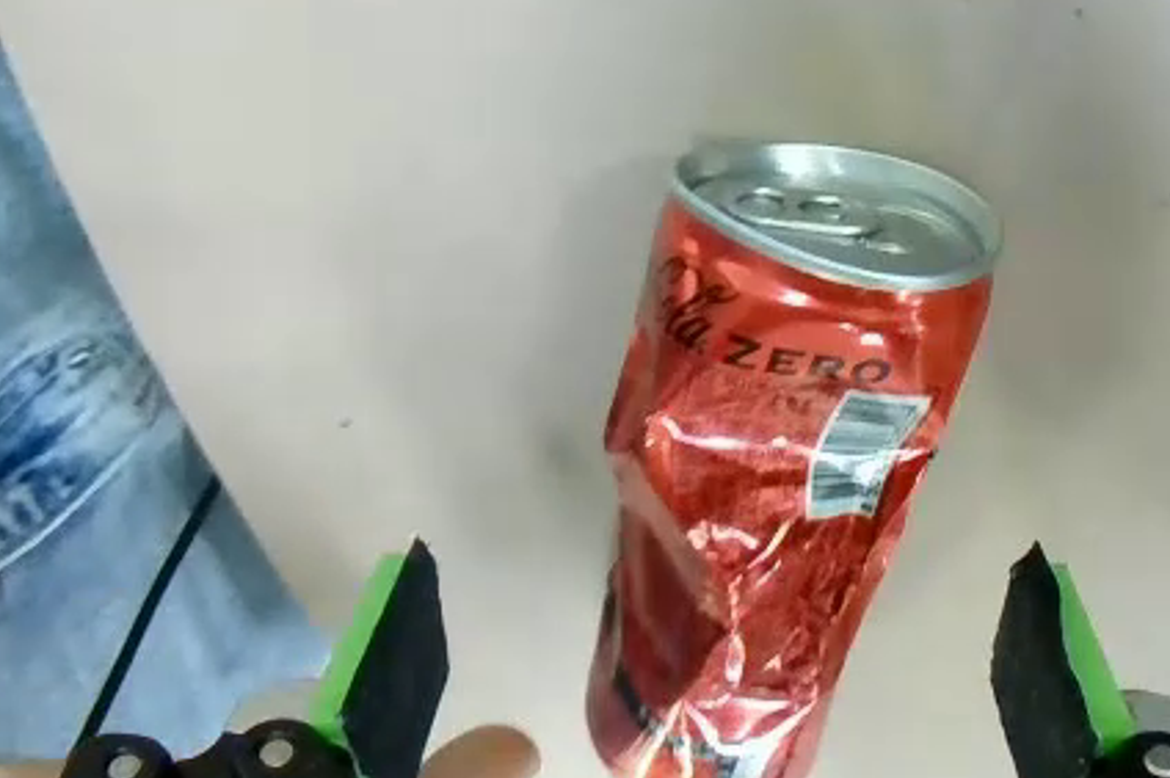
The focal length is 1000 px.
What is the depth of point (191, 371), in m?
0.222
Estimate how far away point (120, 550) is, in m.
0.264
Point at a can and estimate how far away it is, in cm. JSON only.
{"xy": [818, 282], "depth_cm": 12.8}
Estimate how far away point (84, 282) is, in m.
0.268
